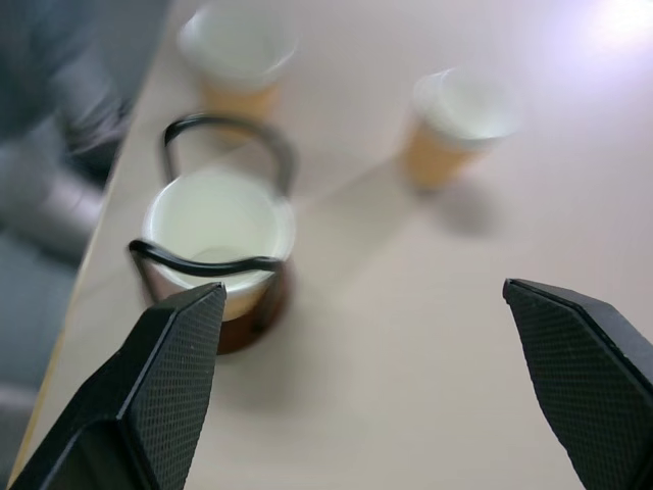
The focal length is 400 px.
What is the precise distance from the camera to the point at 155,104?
0.36m

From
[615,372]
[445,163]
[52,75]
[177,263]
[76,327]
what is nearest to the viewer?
[615,372]

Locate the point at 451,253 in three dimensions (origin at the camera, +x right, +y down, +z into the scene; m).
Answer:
(0.120, 0.005, 0.372)

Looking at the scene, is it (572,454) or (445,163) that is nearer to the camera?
(572,454)

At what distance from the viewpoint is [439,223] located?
384 millimetres

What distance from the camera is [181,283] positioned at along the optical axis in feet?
0.65

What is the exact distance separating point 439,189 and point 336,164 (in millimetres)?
106

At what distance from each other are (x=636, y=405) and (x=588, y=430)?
1.2 cm

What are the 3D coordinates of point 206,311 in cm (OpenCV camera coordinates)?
(-2.6, 1.4, 9.2)

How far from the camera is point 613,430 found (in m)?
0.07

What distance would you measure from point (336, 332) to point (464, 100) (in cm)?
22.9

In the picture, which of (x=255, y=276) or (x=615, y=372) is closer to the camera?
(x=615, y=372)

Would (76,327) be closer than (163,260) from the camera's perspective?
No

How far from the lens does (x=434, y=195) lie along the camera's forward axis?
0.40m

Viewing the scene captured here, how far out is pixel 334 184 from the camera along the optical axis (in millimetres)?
374

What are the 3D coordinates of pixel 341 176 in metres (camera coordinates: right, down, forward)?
(0.020, -0.067, 0.380)

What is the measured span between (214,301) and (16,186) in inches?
17.54

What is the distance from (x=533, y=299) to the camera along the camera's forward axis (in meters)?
0.09

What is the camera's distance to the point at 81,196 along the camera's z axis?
1.635 ft

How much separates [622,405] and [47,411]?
0.30m

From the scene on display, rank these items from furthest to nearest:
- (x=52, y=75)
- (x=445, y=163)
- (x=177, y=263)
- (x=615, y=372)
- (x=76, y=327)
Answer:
(x=52, y=75) → (x=445, y=163) → (x=76, y=327) → (x=177, y=263) → (x=615, y=372)

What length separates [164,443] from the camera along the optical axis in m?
0.07

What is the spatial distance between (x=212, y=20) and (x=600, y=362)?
0.34 metres
